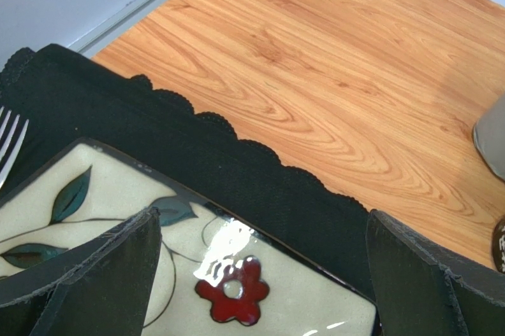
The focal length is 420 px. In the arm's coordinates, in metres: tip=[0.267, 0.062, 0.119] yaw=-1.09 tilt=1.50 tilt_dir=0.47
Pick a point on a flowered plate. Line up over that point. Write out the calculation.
Flowered plate: pixel (273, 319)
Going straight down, the gripper lands at: (227, 301)
Error right in the picture ≈ 0.025 m
Error up in the picture ≈ -0.008 m
Picture right, in the arm's axes = (cos(yaw), sin(yaw)) = (cos(-1.09), sin(-1.09)) = (0.462, -0.887)
Picture up, in the arm's axes = (-sin(yaw), cos(yaw)) = (0.887, 0.462)
Move = error right × picture right + error up × picture up = 0.025 × (0.462, -0.887) + (-0.008) × (0.887, 0.462) = (0.004, -0.026) m
Target = tip + move = (0.267, 0.062) + (0.004, -0.026) = (0.271, 0.036) m
Distance to move = √(0.004² + (-0.026)²) = 0.026 m
Lined up before moving (within 0.02 m)? 0.026 ≥ 0.02, so no
